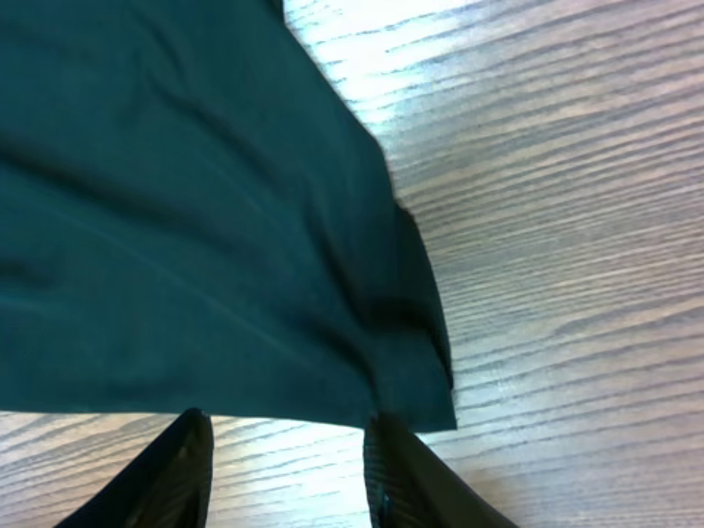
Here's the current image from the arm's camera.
Estimate the left/right move needed to align the gripper with the dark fabric near (122, 241). Roughly 8.8 centimeters left.
What is the depth gap between the gripper fingertips and the dark fabric near (122, 241), along the approach direction only? Roughly 16.1 centimeters ahead of the tips.
